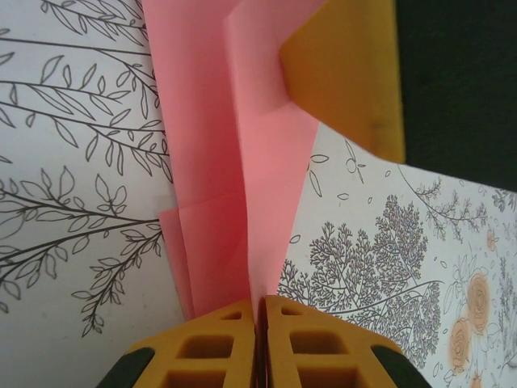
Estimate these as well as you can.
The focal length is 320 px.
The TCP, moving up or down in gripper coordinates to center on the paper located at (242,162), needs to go 39 mm up.
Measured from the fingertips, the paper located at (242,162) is 45 mm away.
